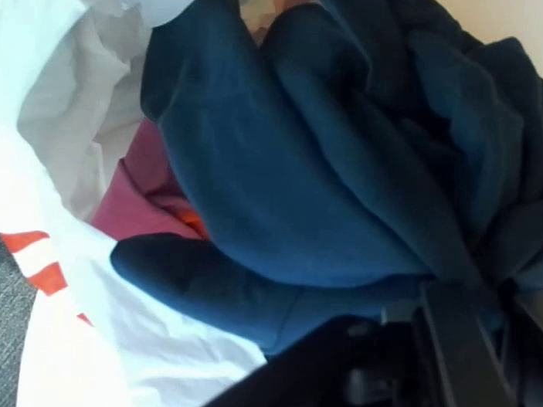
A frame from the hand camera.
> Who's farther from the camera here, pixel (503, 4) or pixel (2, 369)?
Pixel (2, 369) is the farther one.
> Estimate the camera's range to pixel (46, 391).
Approximately 48.4 cm.
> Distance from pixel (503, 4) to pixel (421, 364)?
roughly 43.5 cm
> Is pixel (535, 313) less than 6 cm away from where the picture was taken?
no
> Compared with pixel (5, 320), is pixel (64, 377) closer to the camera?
yes
